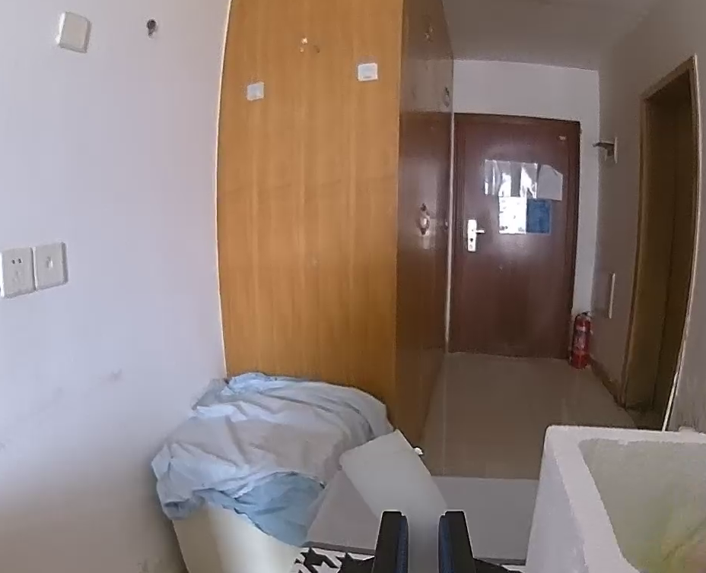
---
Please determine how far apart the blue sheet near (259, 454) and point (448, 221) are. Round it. Approximately 3.0 metres.
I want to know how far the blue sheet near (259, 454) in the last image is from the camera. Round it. Approximately 1.1 metres.
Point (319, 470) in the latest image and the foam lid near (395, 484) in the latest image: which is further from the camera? Point (319, 470) in the latest image.
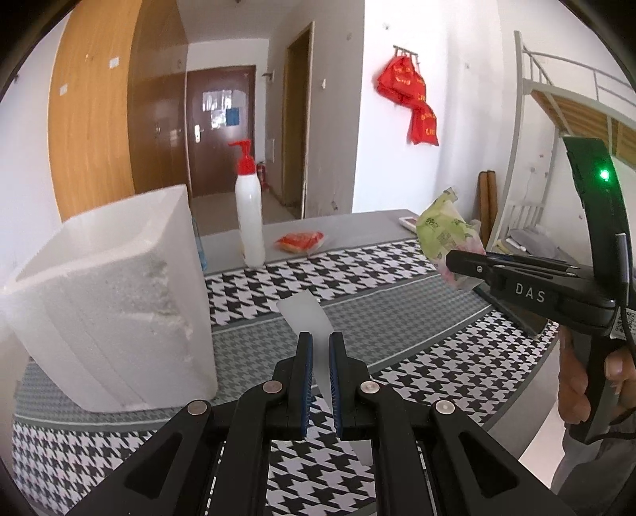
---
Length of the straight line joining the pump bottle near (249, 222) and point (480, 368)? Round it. Approximately 0.4 metres.
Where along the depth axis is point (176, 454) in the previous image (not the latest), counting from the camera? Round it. Approximately 1.1 metres.
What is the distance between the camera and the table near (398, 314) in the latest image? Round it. Approximately 0.3 metres.
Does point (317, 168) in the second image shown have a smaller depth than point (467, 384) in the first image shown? Yes.
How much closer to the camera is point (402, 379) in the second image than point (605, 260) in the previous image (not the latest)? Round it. 3.0 metres.
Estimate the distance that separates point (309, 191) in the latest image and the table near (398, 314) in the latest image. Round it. Approximately 1.9 metres.
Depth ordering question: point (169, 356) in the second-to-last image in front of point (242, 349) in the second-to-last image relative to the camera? Yes.
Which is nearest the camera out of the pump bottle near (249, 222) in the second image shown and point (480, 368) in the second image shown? Point (480, 368) in the second image shown.
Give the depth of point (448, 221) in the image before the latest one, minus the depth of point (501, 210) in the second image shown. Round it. 2.6 metres.
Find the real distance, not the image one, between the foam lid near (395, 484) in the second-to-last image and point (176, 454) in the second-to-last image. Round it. Approximately 1.1 metres.
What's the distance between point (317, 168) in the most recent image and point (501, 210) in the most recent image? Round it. Approximately 1.4 metres.
